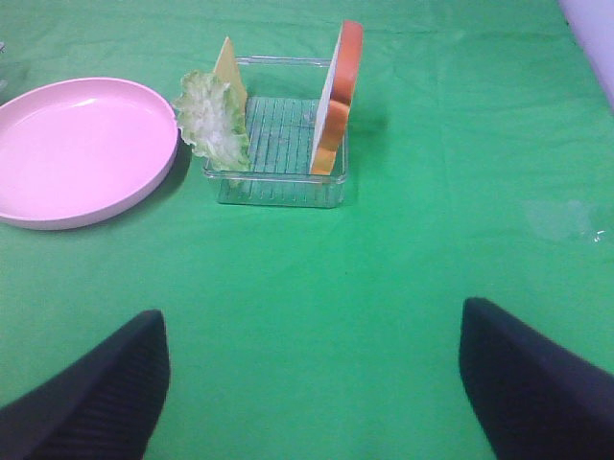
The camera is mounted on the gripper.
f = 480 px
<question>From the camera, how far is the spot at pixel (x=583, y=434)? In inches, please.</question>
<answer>2.8</answer>
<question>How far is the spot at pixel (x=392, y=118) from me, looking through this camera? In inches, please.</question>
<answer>21.8</answer>
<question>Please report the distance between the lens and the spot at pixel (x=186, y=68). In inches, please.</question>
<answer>24.1</answer>
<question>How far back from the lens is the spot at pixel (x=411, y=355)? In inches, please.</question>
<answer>14.5</answer>
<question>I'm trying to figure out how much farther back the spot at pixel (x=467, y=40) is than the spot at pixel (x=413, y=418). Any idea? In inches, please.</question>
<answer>12.6</answer>
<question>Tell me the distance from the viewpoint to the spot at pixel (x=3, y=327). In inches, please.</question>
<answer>15.1</answer>
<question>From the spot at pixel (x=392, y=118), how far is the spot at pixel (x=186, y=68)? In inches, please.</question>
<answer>10.6</answer>
